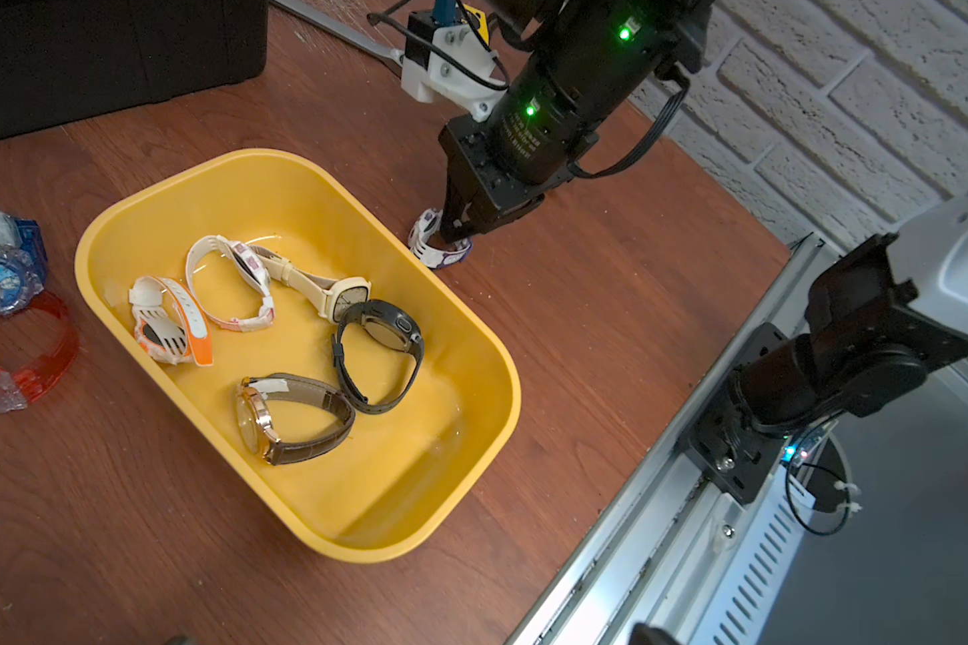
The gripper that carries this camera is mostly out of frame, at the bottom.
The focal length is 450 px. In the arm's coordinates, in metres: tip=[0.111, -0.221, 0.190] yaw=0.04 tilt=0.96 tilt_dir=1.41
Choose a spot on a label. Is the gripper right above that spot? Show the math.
Label: pixel (524, 135)
Spot straight below the gripper: (337, 631)
Error right in the image ≈ 0.086 m
Error up in the image ≈ 0.263 m
Image right, in the arm's axes = (cos(yaw), sin(yaw)) = (cos(0.04), sin(0.04)) = (0.999, 0.040)
Image up, in the arm's axes = (-sin(yaw), cos(yaw)) = (-0.040, 0.999)
Move = error right × image right + error up × image up = 0.086 × (0.999, 0.040) + 0.263 × (-0.040, 0.999) = (0.075, 0.266) m
Target = tip + move = (0.111, -0.221) + (0.075, 0.266) = (0.186, 0.045) m
Length of the move = √(0.075² + 0.266²) = 0.276 m
Lined up (within 0.02 m)? 0.276 ≥ 0.02, so no
